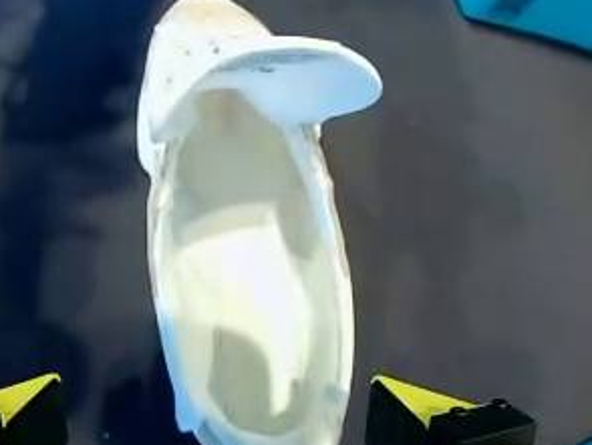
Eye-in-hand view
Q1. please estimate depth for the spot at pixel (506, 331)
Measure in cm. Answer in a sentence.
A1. The camera sees the spot at pixel (506, 331) at a depth of 29.0 cm.

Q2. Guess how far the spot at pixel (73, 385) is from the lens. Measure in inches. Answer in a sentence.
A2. Measured from the camera, the spot at pixel (73, 385) is 8.8 in away.

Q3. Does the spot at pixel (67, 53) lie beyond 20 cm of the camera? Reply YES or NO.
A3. YES

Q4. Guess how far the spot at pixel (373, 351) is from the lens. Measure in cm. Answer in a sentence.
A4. In this image, the depth of the spot at pixel (373, 351) is roughly 26.7 cm.

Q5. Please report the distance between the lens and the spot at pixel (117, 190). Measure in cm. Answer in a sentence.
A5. The z-distance from the camera to the spot at pixel (117, 190) is 26.0 cm.

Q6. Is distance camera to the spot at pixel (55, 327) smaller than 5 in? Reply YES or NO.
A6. NO

